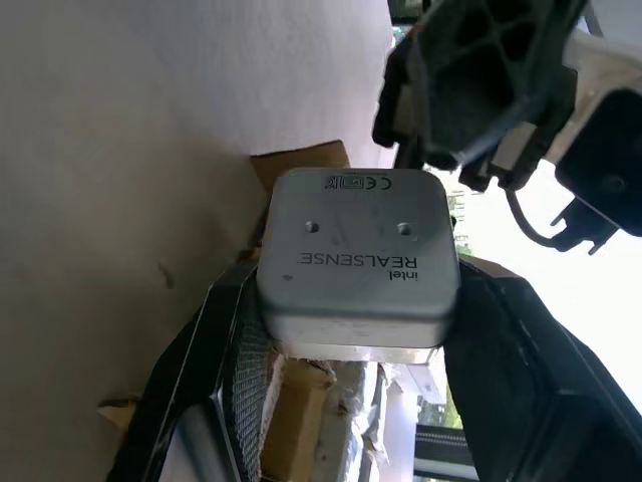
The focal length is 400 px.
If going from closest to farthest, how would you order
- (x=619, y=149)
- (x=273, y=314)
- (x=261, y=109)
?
(x=273, y=314), (x=619, y=149), (x=261, y=109)

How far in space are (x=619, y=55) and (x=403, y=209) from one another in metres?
0.104

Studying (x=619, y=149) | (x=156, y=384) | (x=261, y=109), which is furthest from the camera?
(x=261, y=109)

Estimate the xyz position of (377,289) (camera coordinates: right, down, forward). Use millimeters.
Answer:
(13, 10, 80)

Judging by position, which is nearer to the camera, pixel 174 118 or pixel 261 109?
pixel 174 118

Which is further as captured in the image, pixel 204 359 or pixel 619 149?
pixel 619 149

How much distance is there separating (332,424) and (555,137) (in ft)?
0.542

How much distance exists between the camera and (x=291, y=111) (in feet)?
0.855

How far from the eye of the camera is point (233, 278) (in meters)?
0.084

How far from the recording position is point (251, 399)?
0.233ft

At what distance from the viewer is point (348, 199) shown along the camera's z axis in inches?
3.80

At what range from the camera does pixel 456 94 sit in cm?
7.0

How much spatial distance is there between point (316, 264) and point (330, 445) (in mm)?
150

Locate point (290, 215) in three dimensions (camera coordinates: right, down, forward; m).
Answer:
(-0.006, -0.006, 0.094)

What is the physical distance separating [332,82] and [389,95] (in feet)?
0.737

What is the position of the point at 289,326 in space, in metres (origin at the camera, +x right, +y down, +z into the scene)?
(-0.005, 0.018, 0.083)

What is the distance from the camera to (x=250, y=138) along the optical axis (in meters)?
0.210

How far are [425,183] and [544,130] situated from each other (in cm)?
5.8

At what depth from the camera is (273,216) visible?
0.311ft

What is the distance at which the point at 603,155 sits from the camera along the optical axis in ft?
0.442

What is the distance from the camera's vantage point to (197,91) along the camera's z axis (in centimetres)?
17.2

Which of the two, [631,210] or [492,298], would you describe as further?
[631,210]
